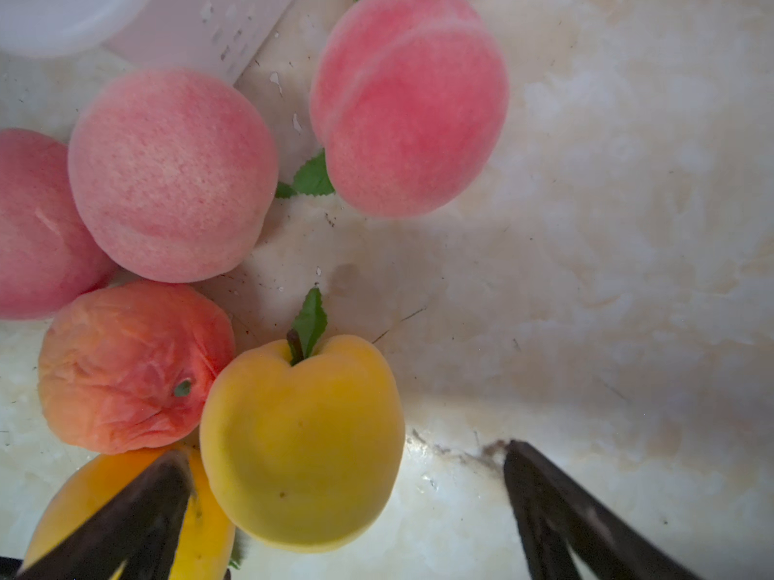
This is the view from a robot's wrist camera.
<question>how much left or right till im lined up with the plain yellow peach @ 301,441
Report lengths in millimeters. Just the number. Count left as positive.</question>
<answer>16</answer>
